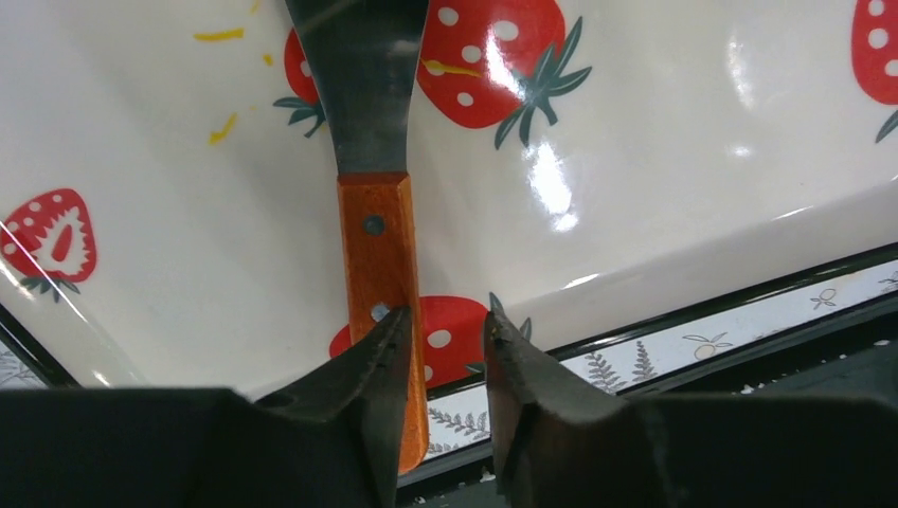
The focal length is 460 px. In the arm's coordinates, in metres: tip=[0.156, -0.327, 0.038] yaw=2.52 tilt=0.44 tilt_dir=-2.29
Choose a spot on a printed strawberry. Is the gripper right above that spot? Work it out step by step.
Printed strawberry: at (48, 243)
Where the gripper would land: (442, 279)
Offset right in the image ≈ -0.141 m
Offset up in the image ≈ 0.016 m
Image right, in the arm's axes = (cos(yaw), sin(yaw)) = (cos(2.52), sin(2.52)) = (-0.813, 0.582)
Image up, in the arm's axes = (-sin(yaw), cos(yaw)) = (-0.582, -0.813)
Move = offset right · image right + offset up · image up = -0.141 · (-0.813, 0.582) + 0.016 · (-0.582, -0.813) = (0.105, -0.095) m
Target = tip + move = (0.156, -0.327) + (0.105, -0.095) = (0.261, -0.422) m
Length of the move = √(0.105² + (-0.095)²) = 0.142 m
Lined up (within 0.02 m)? 0.142 ≥ 0.02, so no
